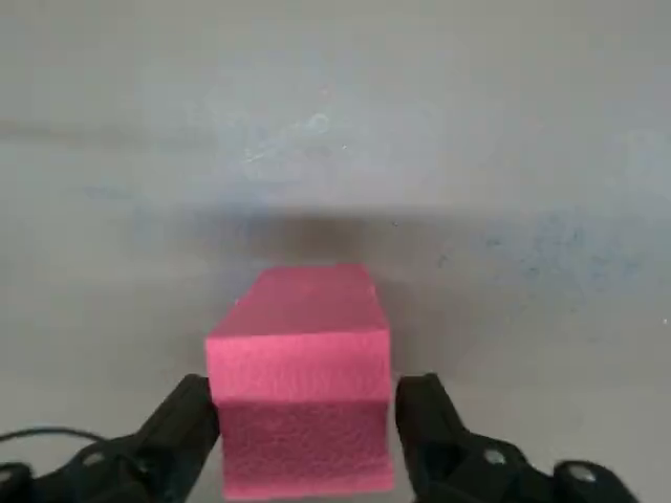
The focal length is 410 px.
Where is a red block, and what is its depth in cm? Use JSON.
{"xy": [305, 389], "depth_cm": 11.6}
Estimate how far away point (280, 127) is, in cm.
23.3
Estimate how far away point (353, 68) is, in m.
0.229
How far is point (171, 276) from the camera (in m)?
0.245
